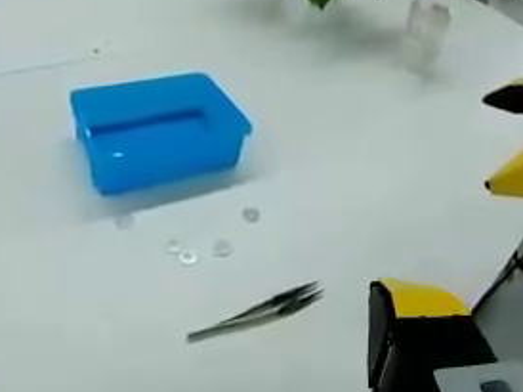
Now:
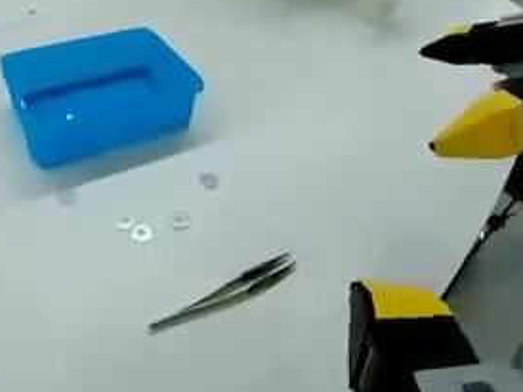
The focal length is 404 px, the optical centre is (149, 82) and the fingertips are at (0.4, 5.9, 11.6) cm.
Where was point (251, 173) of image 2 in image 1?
[292, 209]
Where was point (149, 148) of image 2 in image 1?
[199, 182]
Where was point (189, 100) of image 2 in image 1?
[238, 141]
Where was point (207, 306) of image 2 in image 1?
[241, 322]
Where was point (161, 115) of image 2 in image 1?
[211, 153]
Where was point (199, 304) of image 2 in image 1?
[233, 320]
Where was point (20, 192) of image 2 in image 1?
[78, 214]
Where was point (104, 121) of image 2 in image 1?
[160, 156]
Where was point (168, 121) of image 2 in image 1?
[218, 159]
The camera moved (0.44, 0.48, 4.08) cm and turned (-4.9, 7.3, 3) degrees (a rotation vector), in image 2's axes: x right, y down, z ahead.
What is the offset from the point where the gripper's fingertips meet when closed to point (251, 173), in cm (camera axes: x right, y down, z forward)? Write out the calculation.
Match in image 1: (292, 209)
Lens distortion: too large to triangulate
Depth by eye ≈ 35.5 cm
Right of the camera ≈ 9.3 cm
Down from the camera ≈ 8.3 cm
From the fingertips = (right, down, depth) - fingertips = (9.3, 8.3, 35.5) - (0.4, 5.9, 11.6) = (8.9, 2.4, 23.9) cm
If I closed now, would that point be between the fingertips? no
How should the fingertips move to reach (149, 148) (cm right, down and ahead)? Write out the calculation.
Match in image 1: (199, 182)
Lens distortion: small
With the camera's turn undone = (199, 182) rotated by (4.9, -7.3, -3) degrees = (151, 144)
Disparity in y = 144 - 148 = -4 px, too small to triangulate
Depth by eye ≈ 37.4 cm
Right of the camera = (x - centre x) · depth / focal length = (149 - 149) · 37.4 / 404 = 0.0 cm
Down from the camera = (y - centre y) · depth / focal length = (148 - 82) · 37.4 / 404 = 6.1 cm
From the fingertips = (right, down, depth) - fingertips = (0.0, 6.1, 37.4) - (0.4, 5.9, 11.6) = (-0.4, 0.2, 25.8) cm
If I closed now, would that point be between the fingertips? no
